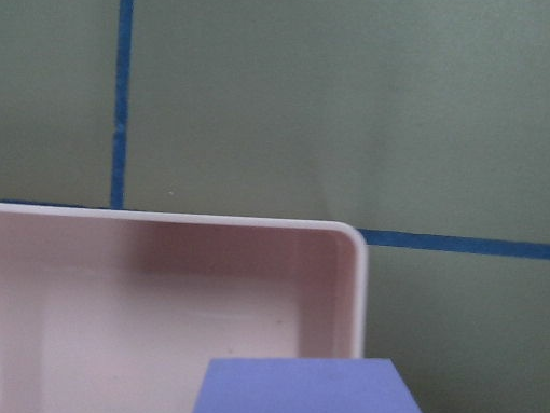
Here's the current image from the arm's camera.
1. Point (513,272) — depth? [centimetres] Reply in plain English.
The camera sees point (513,272) at a depth of 32.0 cm.
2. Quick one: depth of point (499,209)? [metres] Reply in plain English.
Point (499,209) has a depth from the camera of 0.321 m.
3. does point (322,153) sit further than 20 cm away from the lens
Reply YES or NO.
YES.
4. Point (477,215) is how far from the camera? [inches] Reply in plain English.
Point (477,215) sits 12.7 in from the camera.
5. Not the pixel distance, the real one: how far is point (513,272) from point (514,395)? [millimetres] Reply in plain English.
The segment joining point (513,272) and point (514,395) has a length of 78 mm.
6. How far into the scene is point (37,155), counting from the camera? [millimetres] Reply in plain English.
Point (37,155) appears at a camera distance of 358 mm.
